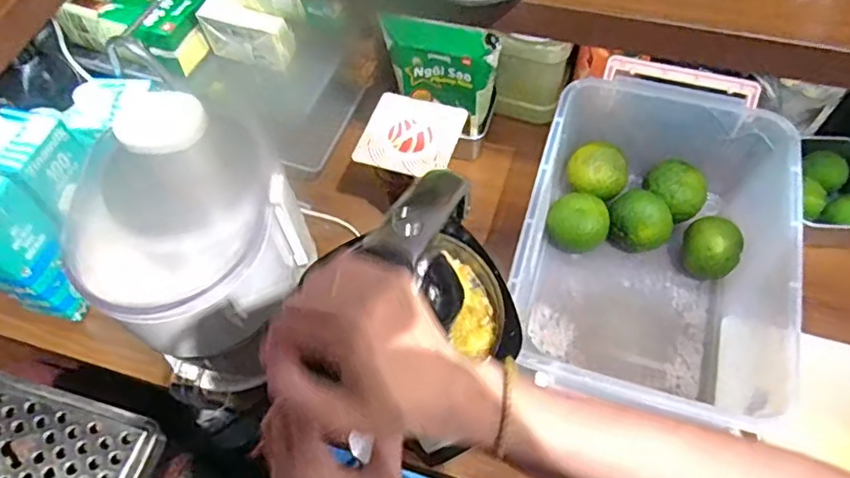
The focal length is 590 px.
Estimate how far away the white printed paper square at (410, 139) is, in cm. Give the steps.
Opposite edges: (366, 125), (455, 147)
True size ≈ 9.8 cm
Apparent size = sqrt((455 - 366)^2 + (147 - 125)^2) = 92 px
Depth = focal length * true size / apparent size = 590 * 9.8 / 92 = 62.8 cm
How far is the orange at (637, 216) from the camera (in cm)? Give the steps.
Opposite edges: (610, 220), (673, 220)
True size ≈ 7.5 cm
Apparent size = 673 - 610 = 63 px
Depth = focal length * true size / apparent size = 590 * 7.5 / 63 = 70.2 cm
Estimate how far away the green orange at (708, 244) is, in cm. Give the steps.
Opposite edges: (712, 215), (712, 280)
True size ≈ 7.5 cm
Apparent size = 280 - 215 = 65 px
Depth = focal length * true size / apparent size = 590 * 7.5 / 65 = 68.1 cm
